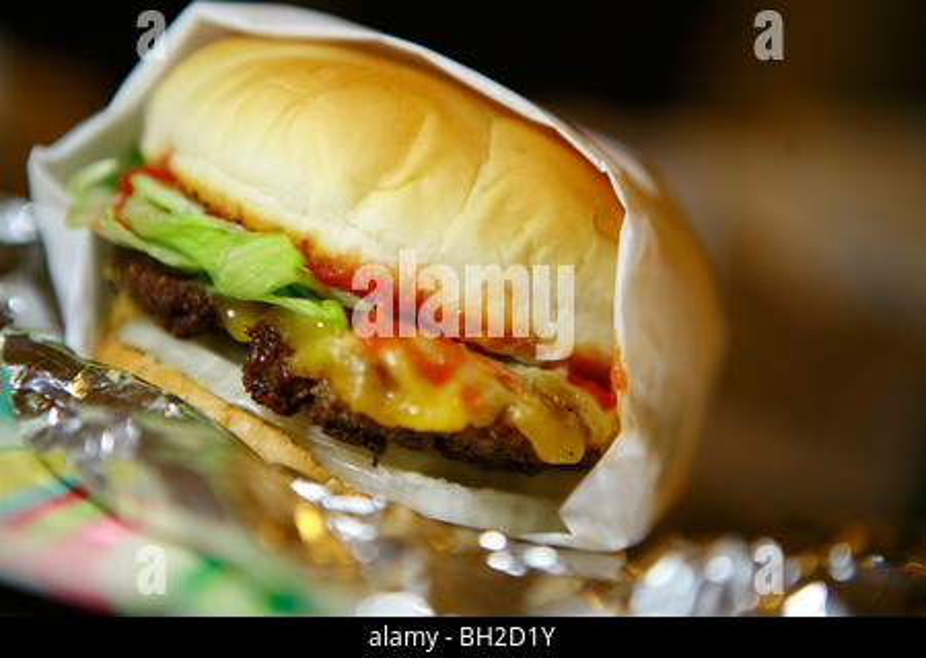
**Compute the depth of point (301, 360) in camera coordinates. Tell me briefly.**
About 23.4 centimeters.

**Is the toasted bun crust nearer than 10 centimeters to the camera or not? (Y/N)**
N

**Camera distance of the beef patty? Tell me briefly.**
Around 23.7 centimeters.

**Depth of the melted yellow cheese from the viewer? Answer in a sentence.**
That's 22.9 centimeters.

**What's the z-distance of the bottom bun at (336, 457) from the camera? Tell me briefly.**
Close to 24.4 centimeters.

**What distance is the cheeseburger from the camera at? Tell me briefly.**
Roughly 23.6 centimeters from the viewpoint.

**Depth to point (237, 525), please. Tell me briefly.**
About 21.4 centimeters from the camera.

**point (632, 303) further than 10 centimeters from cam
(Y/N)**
Y

